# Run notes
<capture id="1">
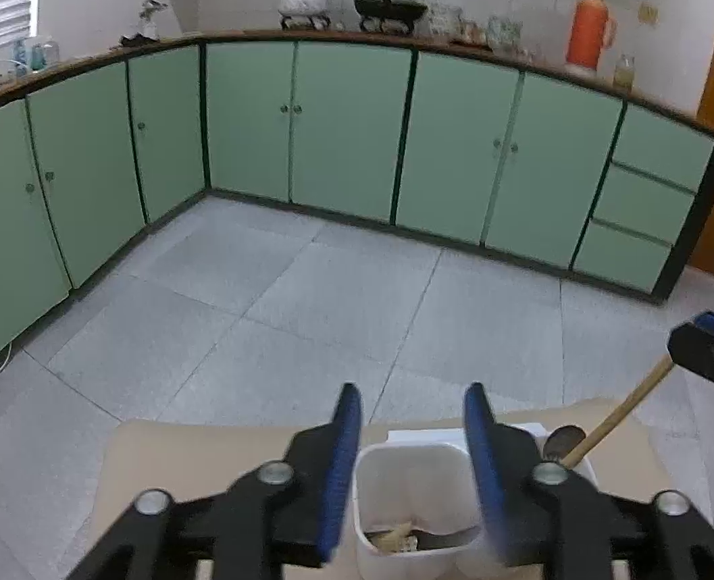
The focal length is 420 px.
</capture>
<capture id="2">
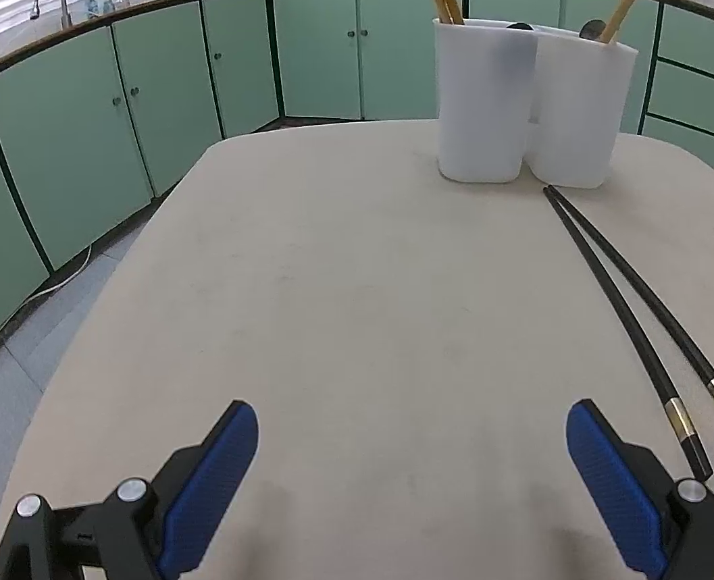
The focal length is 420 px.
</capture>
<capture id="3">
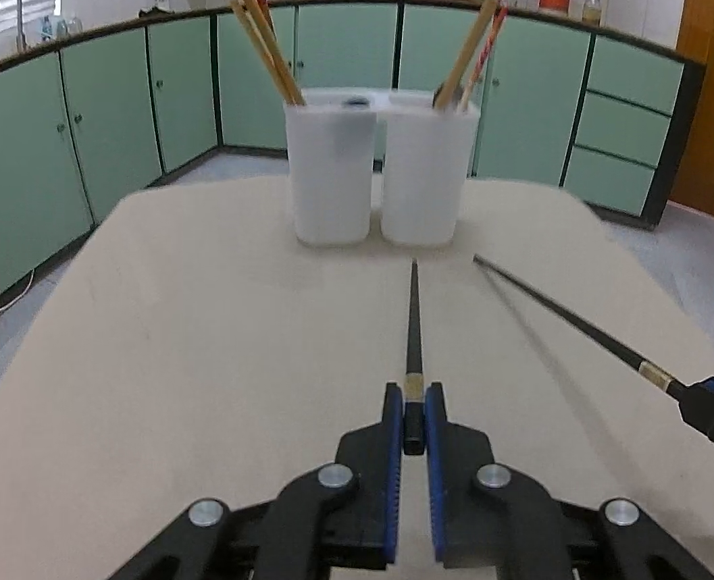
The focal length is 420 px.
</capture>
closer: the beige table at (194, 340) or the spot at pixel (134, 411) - the spot at pixel (134, 411)
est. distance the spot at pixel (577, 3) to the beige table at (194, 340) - 185 centimeters
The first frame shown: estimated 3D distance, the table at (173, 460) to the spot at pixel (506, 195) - 139 centimeters
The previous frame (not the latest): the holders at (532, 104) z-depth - 26 centimeters
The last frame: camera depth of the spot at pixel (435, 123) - 28 centimeters
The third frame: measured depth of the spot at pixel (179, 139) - 172 centimeters
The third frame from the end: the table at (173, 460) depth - 34 centimeters
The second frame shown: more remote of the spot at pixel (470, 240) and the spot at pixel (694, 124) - the spot at pixel (694, 124)
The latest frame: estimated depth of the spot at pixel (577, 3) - 124 centimeters
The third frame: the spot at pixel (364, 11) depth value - 139 centimeters
